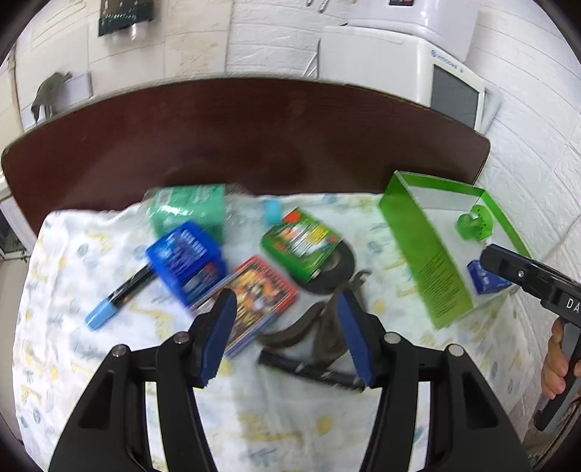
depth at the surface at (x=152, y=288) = 19.2 cm
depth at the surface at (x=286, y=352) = 17.6 cm
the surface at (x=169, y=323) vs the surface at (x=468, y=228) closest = the surface at (x=169, y=323)
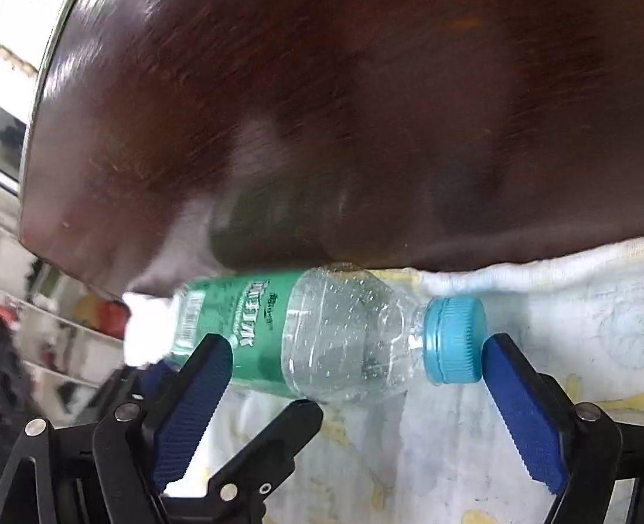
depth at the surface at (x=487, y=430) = 11.2 cm
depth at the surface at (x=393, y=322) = 11.5 cm
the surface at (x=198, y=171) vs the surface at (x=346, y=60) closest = the surface at (x=346, y=60)
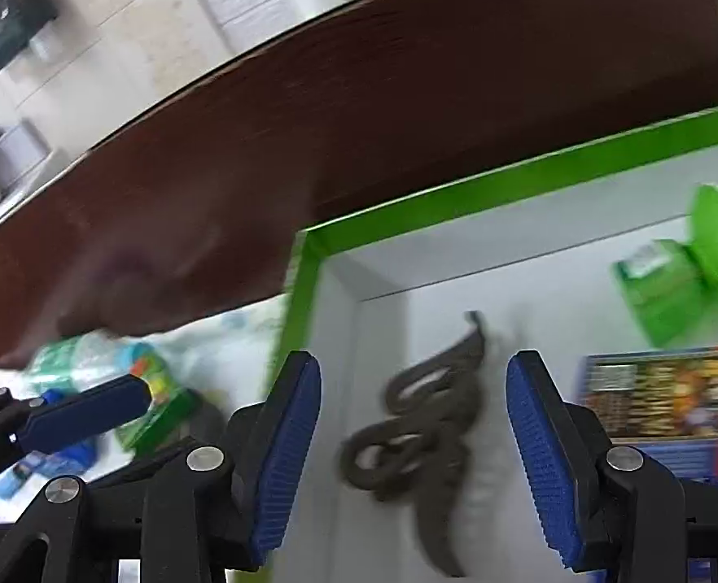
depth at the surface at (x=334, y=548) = 21.9 cm
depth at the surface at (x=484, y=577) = 18.0 cm
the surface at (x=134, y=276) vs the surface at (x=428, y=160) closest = the surface at (x=428, y=160)
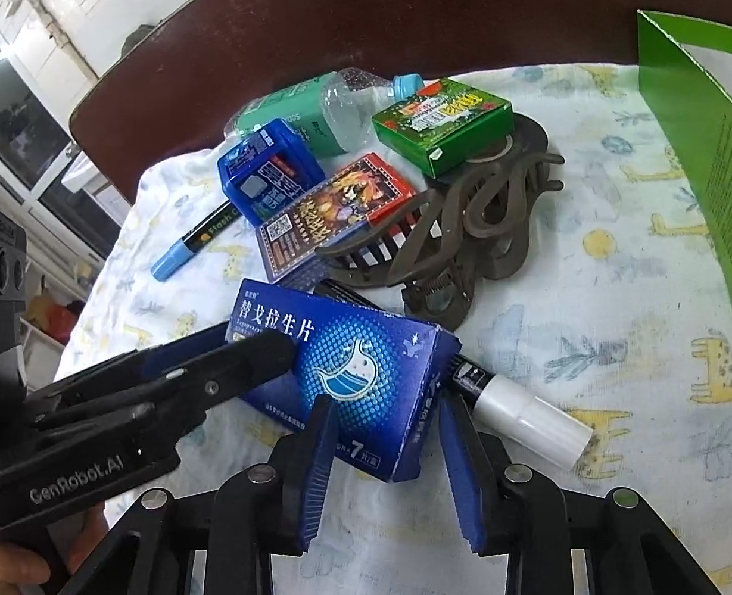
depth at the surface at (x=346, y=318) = 13.1 cm
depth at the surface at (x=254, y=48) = 23.3 cm
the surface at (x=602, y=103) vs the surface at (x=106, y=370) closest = the surface at (x=106, y=370)
